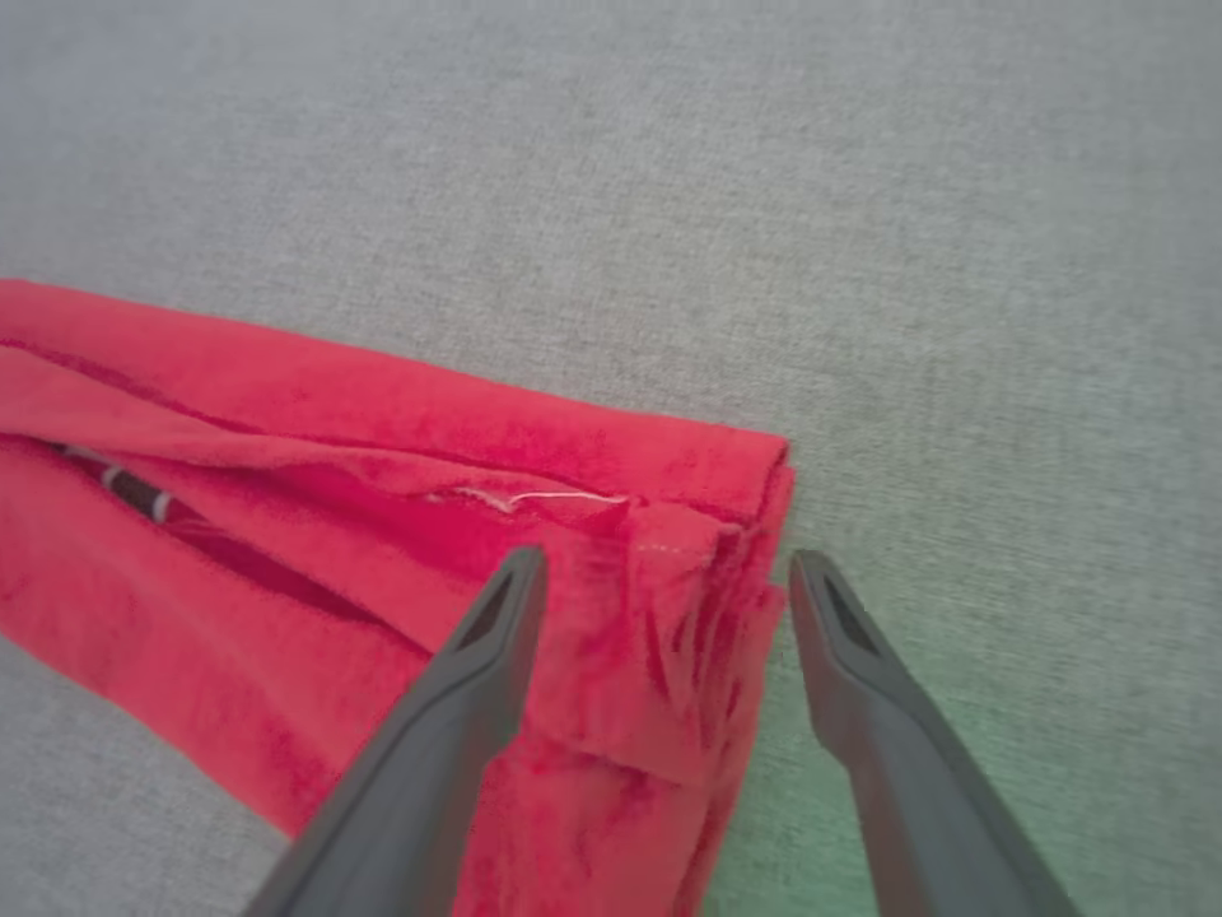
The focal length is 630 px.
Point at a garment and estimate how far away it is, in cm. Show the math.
Location: (227, 419)
Opposite edges: (238, 798), (334, 342)
Apparent size = sqrt((334 - 238)**2 + (798 - 342)**2) = 466 px
Actual size ~ 10.6 cm
Distance = focal length * actual size / apparent size = 630 * 10.6 / 466 = 14.3 cm
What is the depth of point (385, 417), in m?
0.150
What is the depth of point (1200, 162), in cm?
16.8
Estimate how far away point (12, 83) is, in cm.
27.0
